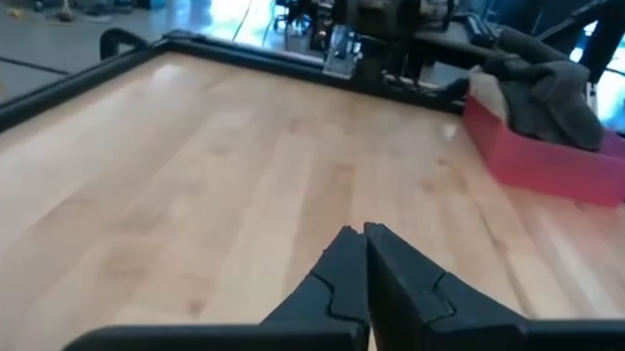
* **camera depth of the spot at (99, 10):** 4144 millimetres
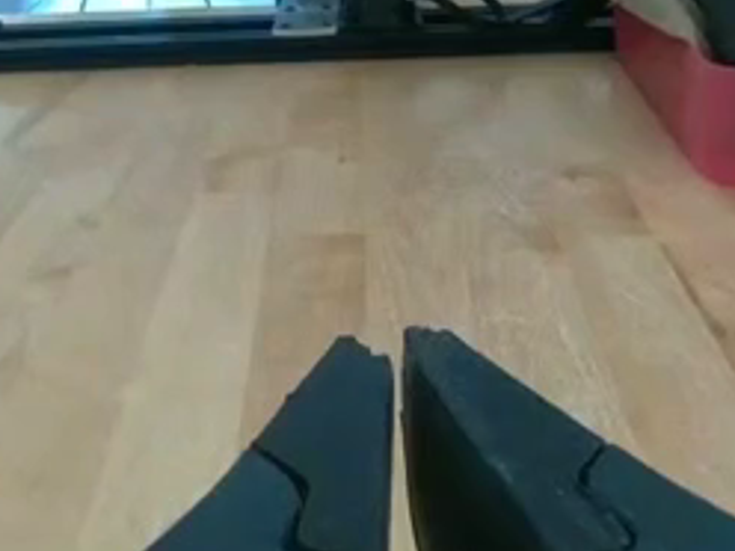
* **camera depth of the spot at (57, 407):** 366 millimetres
